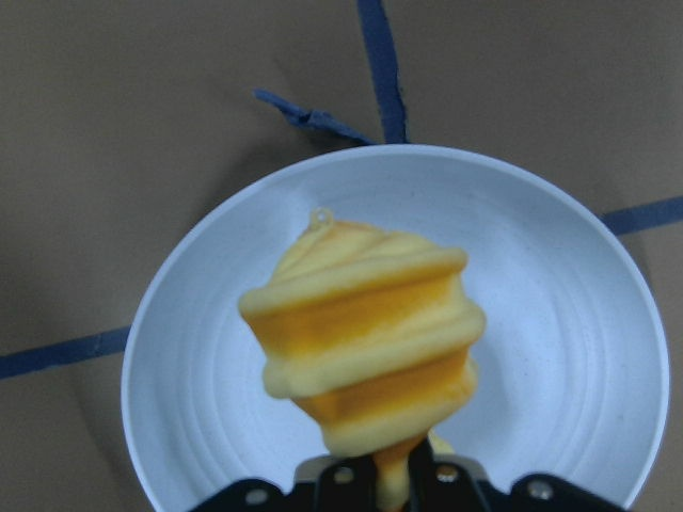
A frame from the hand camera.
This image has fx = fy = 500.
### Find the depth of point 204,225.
16cm or so.

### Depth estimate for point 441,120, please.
Close to 18cm.

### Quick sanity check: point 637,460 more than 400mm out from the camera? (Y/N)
N

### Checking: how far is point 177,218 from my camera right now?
The depth is 19cm.

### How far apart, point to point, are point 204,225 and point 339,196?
They're about 5cm apart.

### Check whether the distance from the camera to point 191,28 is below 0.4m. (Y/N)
Y

